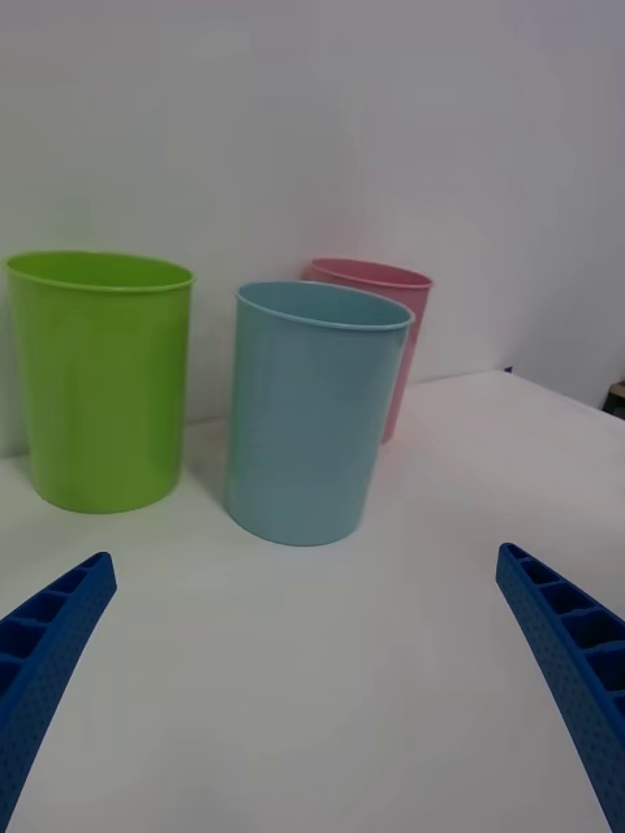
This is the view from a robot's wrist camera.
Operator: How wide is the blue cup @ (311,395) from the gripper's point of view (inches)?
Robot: 5.5 in, roughly.
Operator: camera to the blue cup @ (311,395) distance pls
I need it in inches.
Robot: The blue cup @ (311,395) sits about 16.7 in away.
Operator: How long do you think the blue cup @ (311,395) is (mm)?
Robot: Somewhere around 266 mm.
